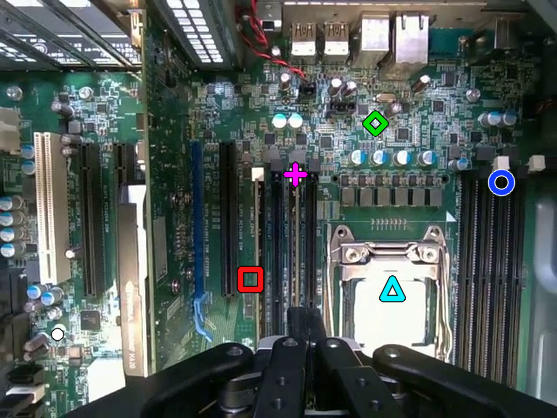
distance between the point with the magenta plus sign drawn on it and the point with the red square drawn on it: 69 millimeters
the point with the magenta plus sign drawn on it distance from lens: 189 millimeters
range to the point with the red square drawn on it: 208 millimeters
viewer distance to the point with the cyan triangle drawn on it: 203 millimeters
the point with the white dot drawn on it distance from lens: 209 millimeters
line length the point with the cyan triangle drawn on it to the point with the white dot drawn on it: 206 millimeters
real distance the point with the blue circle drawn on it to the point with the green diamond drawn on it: 84 millimeters
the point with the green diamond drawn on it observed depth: 203 millimeters
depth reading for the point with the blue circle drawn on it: 203 millimeters
